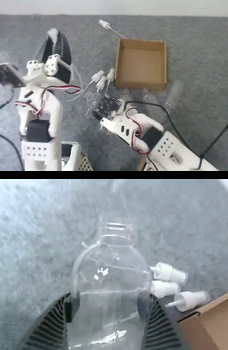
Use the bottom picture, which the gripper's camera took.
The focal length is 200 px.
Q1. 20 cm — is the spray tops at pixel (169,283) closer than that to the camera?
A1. no

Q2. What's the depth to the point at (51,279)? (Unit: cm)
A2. It's about 23.5 cm away.

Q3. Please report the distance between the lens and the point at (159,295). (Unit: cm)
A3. Maybe 24.5 cm.

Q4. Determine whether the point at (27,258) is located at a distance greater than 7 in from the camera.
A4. yes

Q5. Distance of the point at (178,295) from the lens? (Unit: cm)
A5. Roughly 25.0 cm.

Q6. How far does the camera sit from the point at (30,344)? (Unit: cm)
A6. Looks like 8.4 cm.

